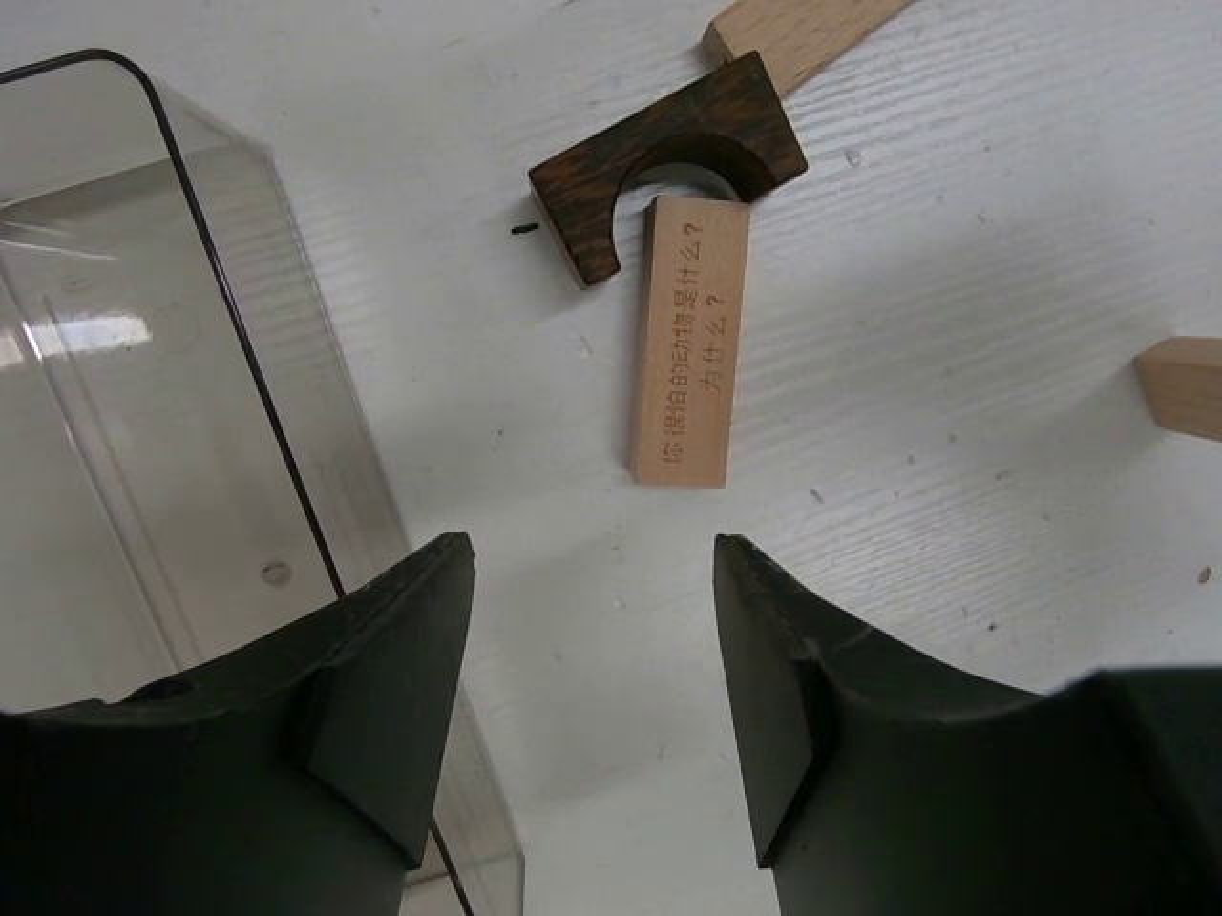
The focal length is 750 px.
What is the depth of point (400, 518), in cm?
21.1
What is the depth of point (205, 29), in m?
0.184
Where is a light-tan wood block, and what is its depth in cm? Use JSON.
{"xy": [697, 237], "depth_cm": 19.0}
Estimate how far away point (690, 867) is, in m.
0.239
